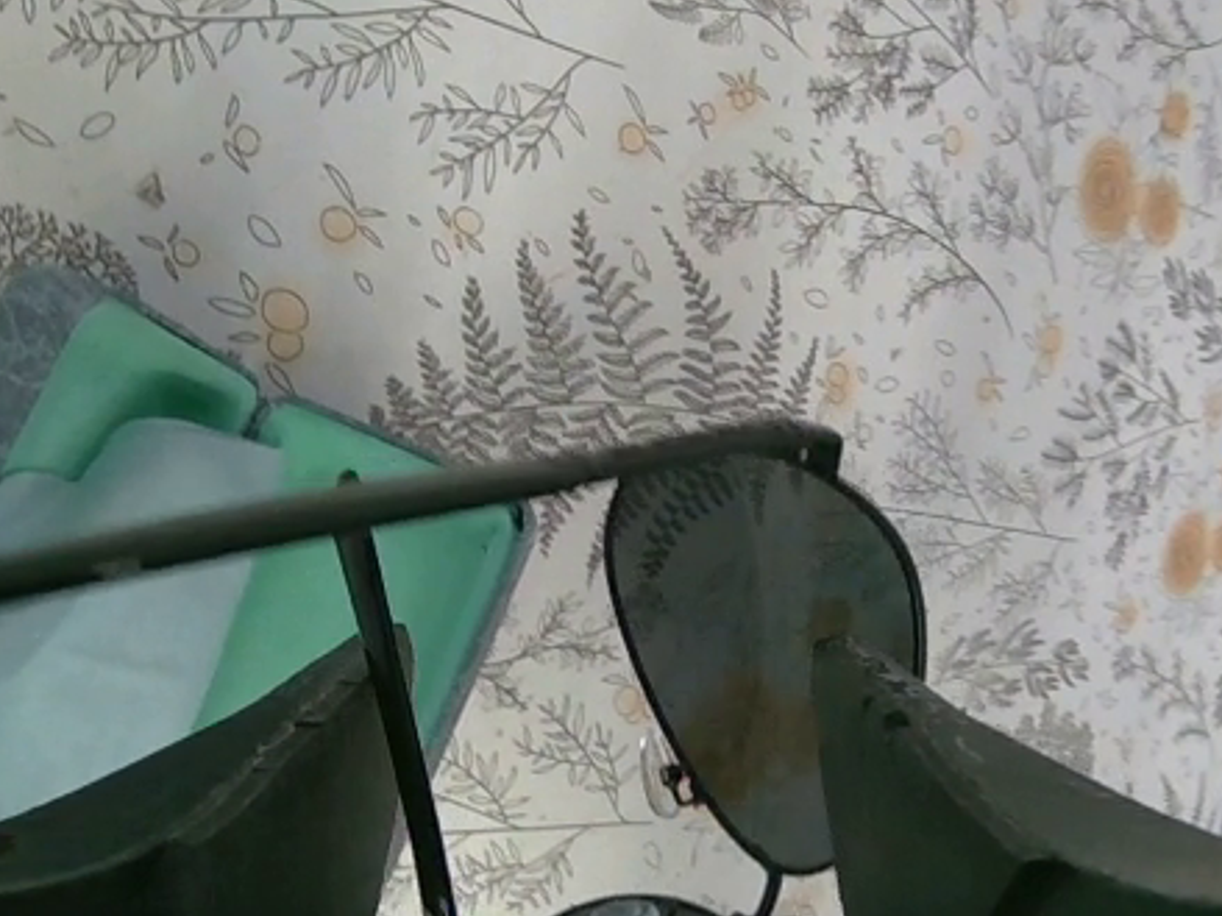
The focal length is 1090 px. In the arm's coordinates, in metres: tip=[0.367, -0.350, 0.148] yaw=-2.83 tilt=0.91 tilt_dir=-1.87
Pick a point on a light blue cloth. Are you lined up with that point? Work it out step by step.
Light blue cloth: at (90, 683)
Spot straight below the gripper: (303, 531)
Error right in the picture ~ -0.046 m
Error up in the picture ~ -0.027 m
Picture right, in the arm's axes = (cos(yaw), sin(yaw)) = (cos(-2.83), sin(-2.83)) = (-0.952, -0.307)
Picture up, in the arm's axes = (-sin(yaw), cos(yaw)) = (0.307, -0.952)
Move = error right * picture right + error up * picture up = -0.046 * (-0.952, -0.307) + (-0.027) * (0.307, -0.952) = (0.036, 0.040) m
Goal = tip + move = (0.367, -0.350) + (0.036, 0.040) = (0.403, -0.310) m
Distance to move = sqrt(0.036**2 + 0.040**2) = 0.054 m
Lined up (within 0.02 m)? 0.054 >= 0.02, so no
